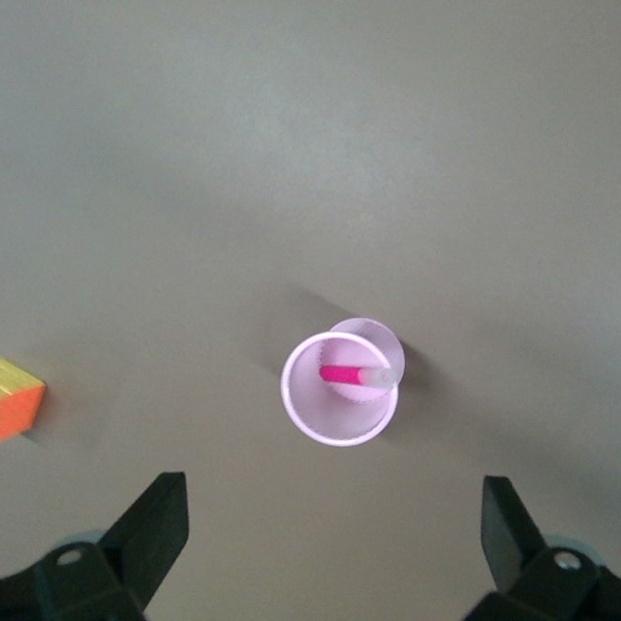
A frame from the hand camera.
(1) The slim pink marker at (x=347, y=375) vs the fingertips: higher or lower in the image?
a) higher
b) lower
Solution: a)
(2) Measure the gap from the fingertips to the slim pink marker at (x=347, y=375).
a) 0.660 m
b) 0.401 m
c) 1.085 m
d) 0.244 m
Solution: d)
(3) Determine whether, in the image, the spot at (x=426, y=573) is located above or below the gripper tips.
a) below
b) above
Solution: a)
